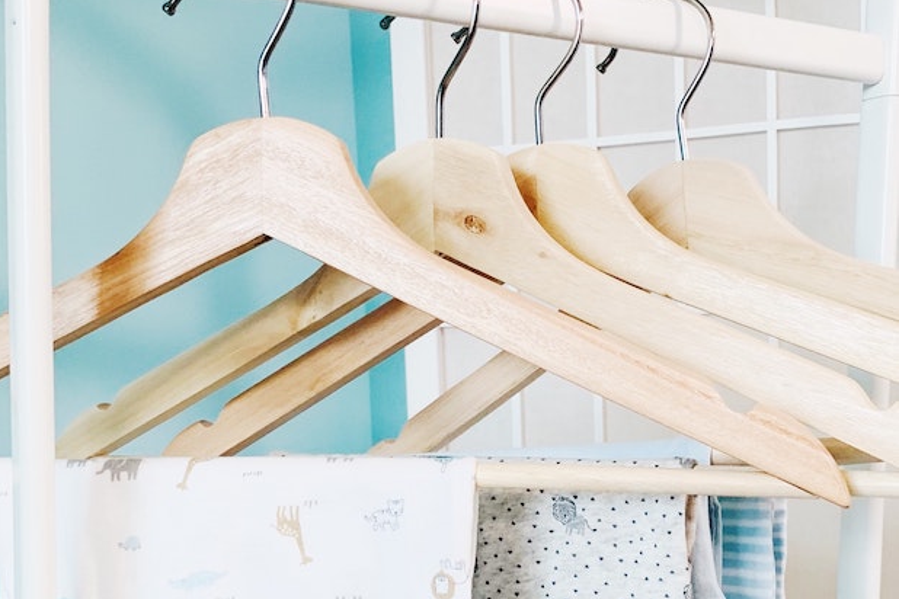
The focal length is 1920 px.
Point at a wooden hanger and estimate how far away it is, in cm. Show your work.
Position in the image: (384, 258)
Edge pixels: (175, 188), (838, 490)
Size in the image = √((838 - 175)² + (490 - 188)²) = 729 px
True size ≈ 30.2 cm
Distance from the camera = focal length × true size / size in the image = 1920 × 30.2 / 729 = 79.5 cm
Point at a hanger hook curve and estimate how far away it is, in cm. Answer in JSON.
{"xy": [573, 38], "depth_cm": 86.2}
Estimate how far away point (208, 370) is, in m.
0.93
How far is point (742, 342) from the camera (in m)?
0.84
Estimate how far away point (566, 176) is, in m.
0.89
